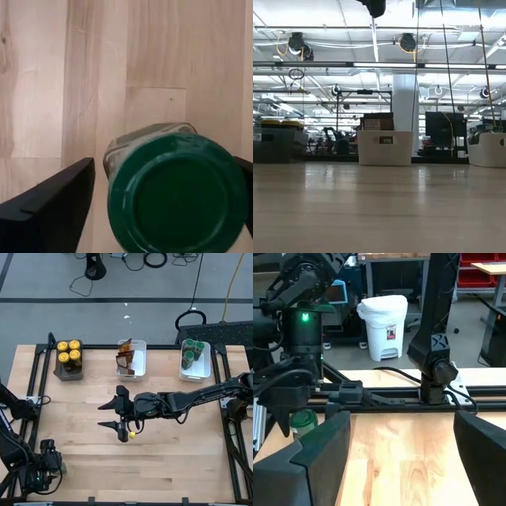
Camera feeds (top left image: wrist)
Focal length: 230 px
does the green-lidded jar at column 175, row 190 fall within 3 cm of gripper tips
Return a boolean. False
